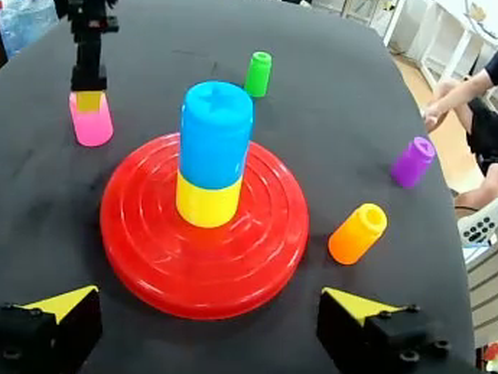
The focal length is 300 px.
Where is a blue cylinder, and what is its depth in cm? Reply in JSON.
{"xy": [215, 130], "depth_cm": 15.9}
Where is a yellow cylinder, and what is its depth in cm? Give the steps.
Location: (202, 207)
Edges: (177, 198), (237, 204)
Size in pixels = sqrt((237 - 177)^2 + (204 - 198)^2) = 60 px
True size ≈ 4.3 cm
Distance = focal length * true size / size in pixels = 300 * 4.3 / 60 = 21.5 cm
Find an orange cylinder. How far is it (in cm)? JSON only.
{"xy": [363, 228], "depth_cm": 20.6}
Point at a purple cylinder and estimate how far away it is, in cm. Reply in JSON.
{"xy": [415, 161], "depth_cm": 27.5}
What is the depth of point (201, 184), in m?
0.19
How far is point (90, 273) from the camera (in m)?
0.22
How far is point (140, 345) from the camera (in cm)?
18.8
